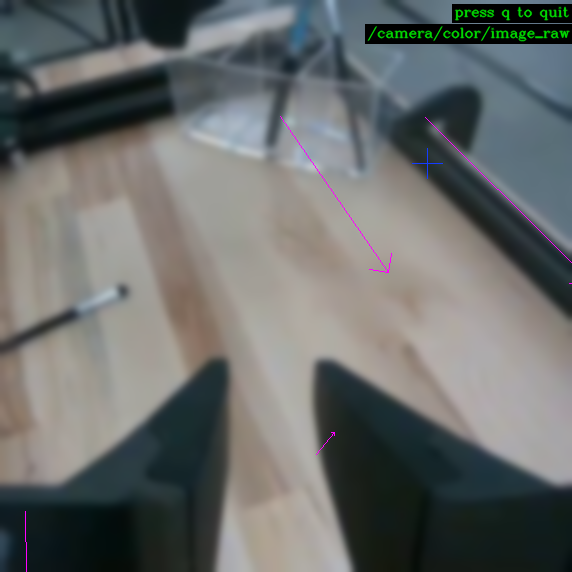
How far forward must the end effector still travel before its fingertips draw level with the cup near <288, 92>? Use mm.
323 mm.
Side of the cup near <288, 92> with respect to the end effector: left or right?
Right.
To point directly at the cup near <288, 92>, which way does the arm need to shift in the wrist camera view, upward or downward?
Up.
